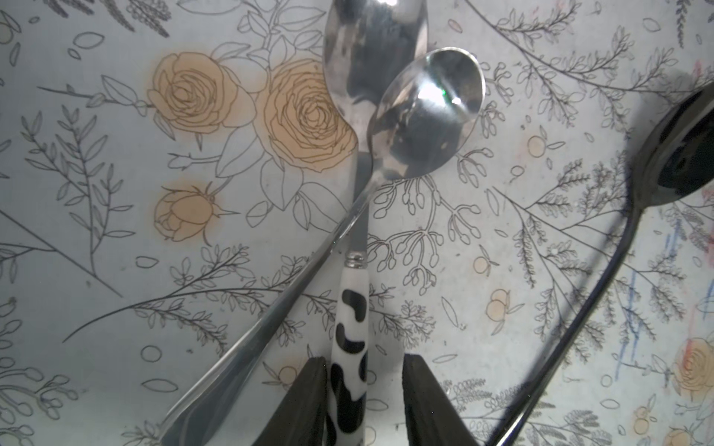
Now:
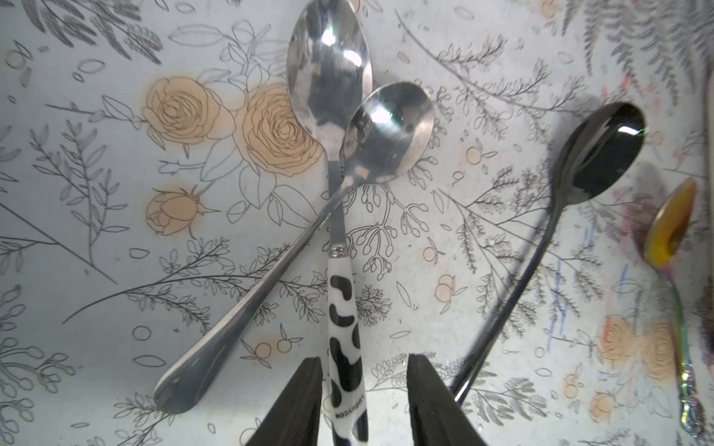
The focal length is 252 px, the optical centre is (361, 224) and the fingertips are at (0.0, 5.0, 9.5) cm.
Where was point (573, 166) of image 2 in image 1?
[659, 160]
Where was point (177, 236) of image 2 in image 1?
[190, 242]
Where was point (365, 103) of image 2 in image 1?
[400, 77]
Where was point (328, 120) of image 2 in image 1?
[364, 100]
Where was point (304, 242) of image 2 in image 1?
[327, 251]
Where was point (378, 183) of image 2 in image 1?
[419, 179]
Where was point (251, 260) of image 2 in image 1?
[275, 270]
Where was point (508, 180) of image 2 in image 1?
[576, 177]
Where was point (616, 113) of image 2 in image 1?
out of view
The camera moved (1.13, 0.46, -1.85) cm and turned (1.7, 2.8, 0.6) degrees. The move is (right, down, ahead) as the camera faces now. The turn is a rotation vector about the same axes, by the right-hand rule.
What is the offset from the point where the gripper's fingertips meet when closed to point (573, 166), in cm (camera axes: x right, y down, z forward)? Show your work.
Match in image 1: (659, 160)
Lens distortion: small
With the camera's turn undone = (659, 160) rotated by (-1.7, -2.8, -0.6) degrees = (629, 168)
Shift in x = 629 - 573 = 56 px
Pixels from centre = 629 - 361 = 268 px
Depth = (focal length * move right - pixels from centre * move ahead) / shift = (252 * 1.13 - 268 * (-1.85)) / 56 = (284.76 - (-495.8)) / 56 = 780.56 / 56 = 13.9 cm
Right of the camera ≈ 11.7 cm
Down from the camera ≈ -3.0 cm
From the fingertips = (right, down, depth) - fingertips = (11.7, -3.0, 13.9) - (0.0, 5.0, 9.5) = (11.7, -8.0, 4.4) cm
Would the fingertips close on that exact spot? no
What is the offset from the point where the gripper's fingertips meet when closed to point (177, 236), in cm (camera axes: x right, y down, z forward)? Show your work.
Match in image 1: (190, 242)
Lens distortion: small
With the camera's turn undone = (190, 242) rotated by (-1.7, -2.8, -0.6) degrees = (171, 252)
Shift in y = 252 - 236 = 16 px
Pixels from centre = 252 - 224 = 28 px
Depth = (focal length * move down - pixels from centre * move ahead) / shift = (252 * 0.46 - 28 * (-1.85)) / 16 = (115.92 - (-51.8)) / 16 = 167.72 / 16 = 10.5 cm
Right of the camera = (x - centre x) * depth / focal length = (177 - 361) * 10.5 / 252 = -7.7 cm
Down from the camera = (y - centre y) * depth / focal length = (236 - 224) * 10.5 / 252 = 0.5 cm
From the fingertips = (right, down, depth) - fingertips = (-7.7, 0.5, 10.5) - (0.0, 5.0, 9.5) = (-7.7, -4.5, 1.0) cm
Would the fingertips close on that exact spot? no
